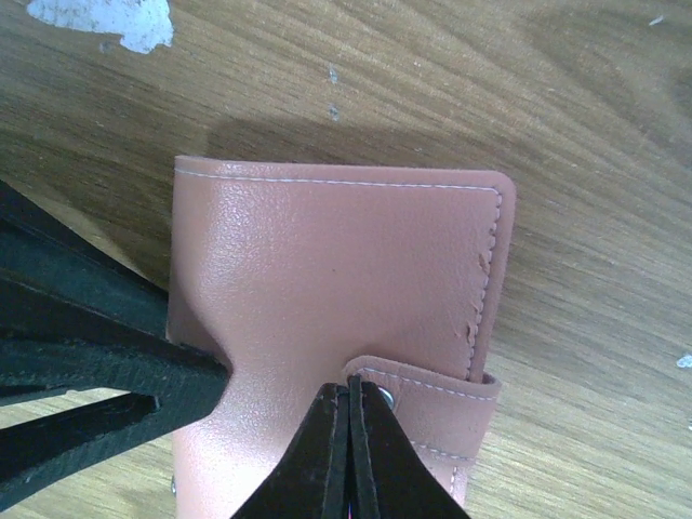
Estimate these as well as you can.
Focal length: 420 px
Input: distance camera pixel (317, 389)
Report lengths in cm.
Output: About 10.0 centimeters.
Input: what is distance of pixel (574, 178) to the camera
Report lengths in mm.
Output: About 102 millimeters.
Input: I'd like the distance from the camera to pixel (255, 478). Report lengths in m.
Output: About 0.109 meters.
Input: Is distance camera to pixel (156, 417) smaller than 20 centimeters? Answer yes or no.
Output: Yes.
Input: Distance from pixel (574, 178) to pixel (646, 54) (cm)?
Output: About 3.0 centimeters.
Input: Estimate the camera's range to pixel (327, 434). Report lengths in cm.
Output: About 6.7 centimeters.
